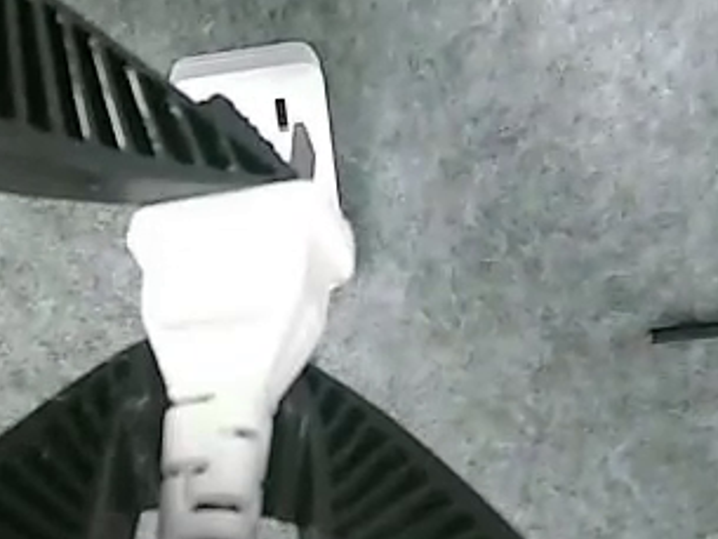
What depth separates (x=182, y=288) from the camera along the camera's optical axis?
12.0cm

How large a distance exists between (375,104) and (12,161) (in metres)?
0.129

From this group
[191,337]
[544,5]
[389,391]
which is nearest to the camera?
[191,337]

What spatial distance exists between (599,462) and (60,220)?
5.53 inches

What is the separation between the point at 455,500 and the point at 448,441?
154mm

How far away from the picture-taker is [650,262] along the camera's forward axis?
0.795 ft

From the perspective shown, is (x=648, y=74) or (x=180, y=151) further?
(x=648, y=74)

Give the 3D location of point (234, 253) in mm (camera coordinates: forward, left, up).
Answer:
(119, 14, 2)

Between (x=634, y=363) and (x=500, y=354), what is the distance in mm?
32

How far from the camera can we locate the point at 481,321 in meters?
0.244

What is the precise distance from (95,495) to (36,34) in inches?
1.77

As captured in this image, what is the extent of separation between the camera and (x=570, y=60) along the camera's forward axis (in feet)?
0.723

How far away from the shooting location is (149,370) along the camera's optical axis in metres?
0.122

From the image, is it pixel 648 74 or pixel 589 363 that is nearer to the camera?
pixel 648 74

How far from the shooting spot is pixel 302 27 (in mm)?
211

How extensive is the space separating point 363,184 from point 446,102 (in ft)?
0.081

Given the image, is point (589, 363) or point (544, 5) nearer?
point (544, 5)

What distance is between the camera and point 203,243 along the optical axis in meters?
0.119

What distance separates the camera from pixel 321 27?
0.211 metres

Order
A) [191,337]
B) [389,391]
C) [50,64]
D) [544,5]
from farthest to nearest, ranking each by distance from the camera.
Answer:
[389,391]
[544,5]
[191,337]
[50,64]

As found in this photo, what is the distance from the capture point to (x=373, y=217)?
9.08 inches

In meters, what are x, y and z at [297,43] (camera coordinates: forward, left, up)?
(0.212, 0.012, 0.046)

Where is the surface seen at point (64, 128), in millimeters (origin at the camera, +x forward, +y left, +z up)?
(98, 28, 13)
